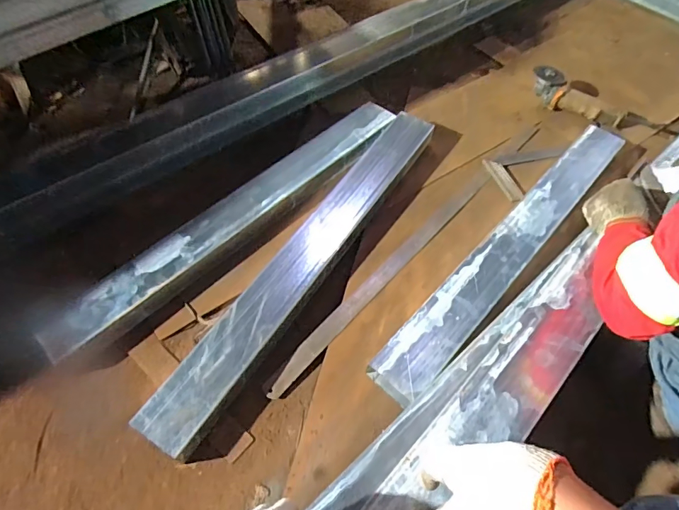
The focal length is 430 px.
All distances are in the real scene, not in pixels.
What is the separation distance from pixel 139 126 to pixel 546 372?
45.52 inches

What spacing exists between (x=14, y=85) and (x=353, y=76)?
0.892 m

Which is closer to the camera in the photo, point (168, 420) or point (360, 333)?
point (168, 420)

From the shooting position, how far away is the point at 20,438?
2.319 feet

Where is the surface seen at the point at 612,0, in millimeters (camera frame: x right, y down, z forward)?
(1139, -1063, 1765)

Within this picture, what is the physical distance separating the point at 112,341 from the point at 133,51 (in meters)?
0.920

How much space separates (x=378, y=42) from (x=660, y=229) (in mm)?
950

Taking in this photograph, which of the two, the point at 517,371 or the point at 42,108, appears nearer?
the point at 517,371

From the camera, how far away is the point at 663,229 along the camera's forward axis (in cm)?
49.9

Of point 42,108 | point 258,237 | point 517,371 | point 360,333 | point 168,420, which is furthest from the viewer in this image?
point 42,108

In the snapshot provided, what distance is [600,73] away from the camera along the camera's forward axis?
1.413 metres

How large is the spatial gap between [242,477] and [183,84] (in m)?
1.058

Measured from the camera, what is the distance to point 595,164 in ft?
3.459

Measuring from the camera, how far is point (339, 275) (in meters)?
0.880

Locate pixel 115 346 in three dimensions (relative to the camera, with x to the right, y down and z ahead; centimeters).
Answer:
(-41.0, 16.8, 78.5)

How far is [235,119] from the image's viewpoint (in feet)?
3.447

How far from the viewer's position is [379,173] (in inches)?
40.02

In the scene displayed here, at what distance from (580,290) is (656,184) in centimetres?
36.3

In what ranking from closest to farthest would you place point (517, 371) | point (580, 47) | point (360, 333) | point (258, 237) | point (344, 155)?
point (517, 371)
point (360, 333)
point (258, 237)
point (344, 155)
point (580, 47)

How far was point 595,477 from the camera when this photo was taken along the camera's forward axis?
0.742 m

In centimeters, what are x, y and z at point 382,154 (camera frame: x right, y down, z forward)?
(10.7, -25.0, 105.5)

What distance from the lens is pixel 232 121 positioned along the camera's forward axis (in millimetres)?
1045

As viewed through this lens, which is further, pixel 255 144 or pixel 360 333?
pixel 255 144
